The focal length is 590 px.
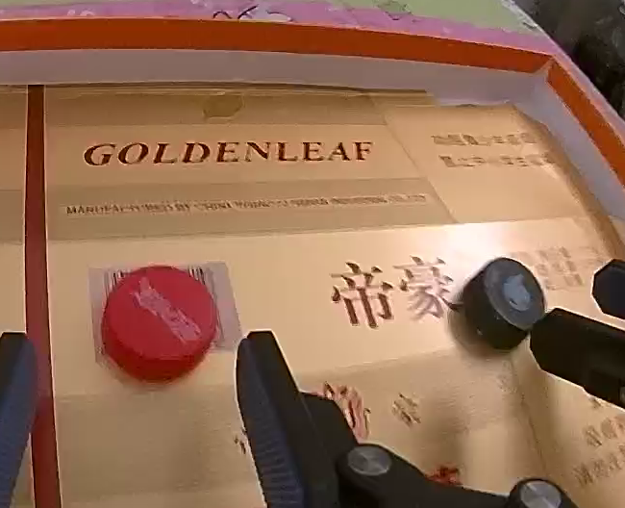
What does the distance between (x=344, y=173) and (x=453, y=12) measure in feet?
0.696

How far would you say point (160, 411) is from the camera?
0.147 metres

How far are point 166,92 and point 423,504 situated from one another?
0.631 ft

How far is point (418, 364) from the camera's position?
181mm

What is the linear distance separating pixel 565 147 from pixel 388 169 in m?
0.120

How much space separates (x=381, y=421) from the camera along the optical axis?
16.7cm

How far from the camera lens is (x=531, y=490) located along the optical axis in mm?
80

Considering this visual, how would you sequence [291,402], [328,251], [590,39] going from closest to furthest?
[291,402]
[328,251]
[590,39]

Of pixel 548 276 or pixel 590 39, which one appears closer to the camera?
pixel 548 276

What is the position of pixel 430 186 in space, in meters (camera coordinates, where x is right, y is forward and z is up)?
(0.048, 0.235, 0.026)

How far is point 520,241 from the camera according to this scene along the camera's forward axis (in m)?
0.231

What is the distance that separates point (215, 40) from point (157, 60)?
0.082 ft

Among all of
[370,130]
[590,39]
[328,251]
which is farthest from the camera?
[590,39]

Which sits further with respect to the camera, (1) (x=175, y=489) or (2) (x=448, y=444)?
(2) (x=448, y=444)

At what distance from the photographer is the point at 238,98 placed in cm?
23.5

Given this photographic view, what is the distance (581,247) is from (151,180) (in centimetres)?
18.3

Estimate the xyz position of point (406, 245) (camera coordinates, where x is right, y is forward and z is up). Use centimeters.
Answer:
(3.3, 20.8, 0.2)

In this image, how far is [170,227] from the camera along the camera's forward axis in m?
0.181

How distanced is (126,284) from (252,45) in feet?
0.409

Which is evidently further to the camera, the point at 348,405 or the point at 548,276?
the point at 548,276

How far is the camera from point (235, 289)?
6.84 inches

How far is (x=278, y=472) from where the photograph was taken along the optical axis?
0.092 meters

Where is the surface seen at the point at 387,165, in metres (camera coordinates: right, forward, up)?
(0.031, 0.236, 0.035)
